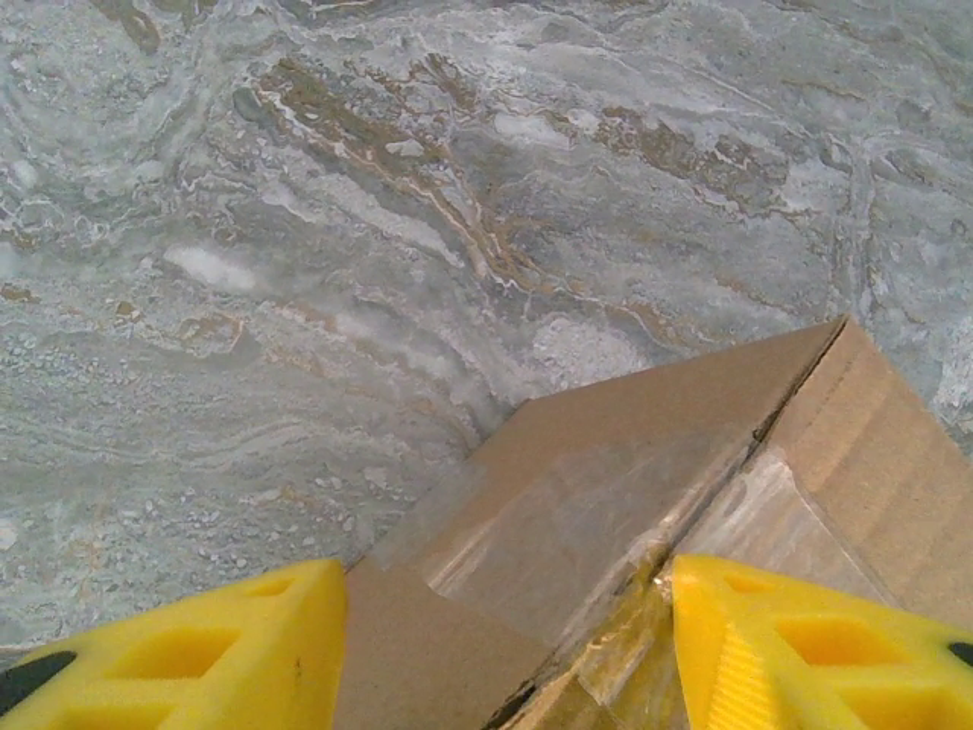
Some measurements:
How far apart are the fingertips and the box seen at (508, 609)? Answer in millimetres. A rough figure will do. 16 mm
